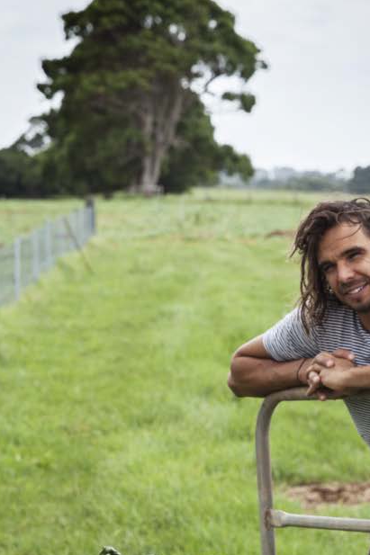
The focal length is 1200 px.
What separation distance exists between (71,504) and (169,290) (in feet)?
45.7

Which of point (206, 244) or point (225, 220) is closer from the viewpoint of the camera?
point (206, 244)

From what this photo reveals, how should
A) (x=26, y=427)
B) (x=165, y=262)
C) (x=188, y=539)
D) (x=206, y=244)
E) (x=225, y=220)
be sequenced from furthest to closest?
(x=225, y=220)
(x=206, y=244)
(x=165, y=262)
(x=26, y=427)
(x=188, y=539)

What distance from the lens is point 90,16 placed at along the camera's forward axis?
68.9 metres

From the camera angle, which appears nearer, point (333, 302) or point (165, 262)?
point (333, 302)

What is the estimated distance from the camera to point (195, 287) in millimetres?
21880

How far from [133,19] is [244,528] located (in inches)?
2509

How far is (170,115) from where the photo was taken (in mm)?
67805

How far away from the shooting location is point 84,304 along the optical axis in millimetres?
20335

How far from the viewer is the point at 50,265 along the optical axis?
88.4 ft

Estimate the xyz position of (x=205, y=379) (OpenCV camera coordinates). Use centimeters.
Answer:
(21, 100, 1187)

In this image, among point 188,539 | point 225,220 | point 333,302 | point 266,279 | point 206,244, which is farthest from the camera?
point 225,220

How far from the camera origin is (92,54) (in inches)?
2687

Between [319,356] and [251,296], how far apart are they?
16.7 metres

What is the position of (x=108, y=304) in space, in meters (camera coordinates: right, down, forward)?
(-1.27, 0.45, 20.26)

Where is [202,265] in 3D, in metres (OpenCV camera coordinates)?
(0.39, -0.27, 27.54)

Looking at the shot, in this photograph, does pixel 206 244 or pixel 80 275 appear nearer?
pixel 80 275

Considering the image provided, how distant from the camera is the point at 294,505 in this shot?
25.9 feet

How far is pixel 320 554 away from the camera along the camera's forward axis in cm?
671

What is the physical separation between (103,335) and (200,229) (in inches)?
1120

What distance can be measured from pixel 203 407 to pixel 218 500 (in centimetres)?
300

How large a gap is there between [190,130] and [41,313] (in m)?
49.9

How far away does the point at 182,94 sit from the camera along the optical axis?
68.0m
